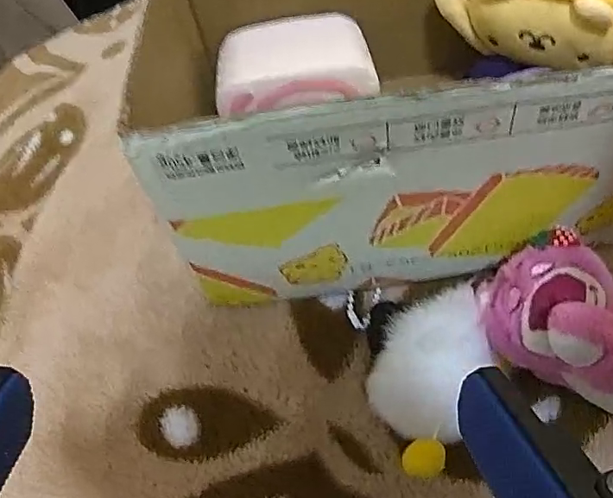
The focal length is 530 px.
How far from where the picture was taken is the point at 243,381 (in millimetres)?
224

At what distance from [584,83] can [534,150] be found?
31 mm

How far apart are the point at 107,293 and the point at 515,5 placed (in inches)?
9.76

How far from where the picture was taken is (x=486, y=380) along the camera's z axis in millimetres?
105

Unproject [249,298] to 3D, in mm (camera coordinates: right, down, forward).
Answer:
(-25, 22, 233)

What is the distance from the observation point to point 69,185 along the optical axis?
30.7 cm

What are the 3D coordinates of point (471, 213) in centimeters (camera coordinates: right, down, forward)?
(6.3, -1.3, 19.4)

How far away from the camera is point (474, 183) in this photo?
17.9 cm

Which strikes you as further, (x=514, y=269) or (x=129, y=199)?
(x=129, y=199)

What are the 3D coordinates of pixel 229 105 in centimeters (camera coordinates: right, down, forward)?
(-3.7, -7.0, 25.0)

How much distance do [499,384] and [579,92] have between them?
9.8cm

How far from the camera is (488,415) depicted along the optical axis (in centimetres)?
10.0

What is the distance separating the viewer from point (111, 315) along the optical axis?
249mm

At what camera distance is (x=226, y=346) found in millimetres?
233

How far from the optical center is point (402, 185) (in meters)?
0.177

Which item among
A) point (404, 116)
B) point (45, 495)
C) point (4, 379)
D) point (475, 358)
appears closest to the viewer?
point (4, 379)

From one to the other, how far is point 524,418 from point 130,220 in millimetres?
237

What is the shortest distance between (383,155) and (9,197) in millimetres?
273

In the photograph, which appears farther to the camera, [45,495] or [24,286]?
[24,286]

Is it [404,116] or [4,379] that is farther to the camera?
[404,116]

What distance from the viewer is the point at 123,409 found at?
0.734 feet

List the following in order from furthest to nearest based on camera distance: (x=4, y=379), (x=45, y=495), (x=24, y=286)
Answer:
1. (x=24, y=286)
2. (x=45, y=495)
3. (x=4, y=379)

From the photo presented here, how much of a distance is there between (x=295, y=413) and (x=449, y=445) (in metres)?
0.066
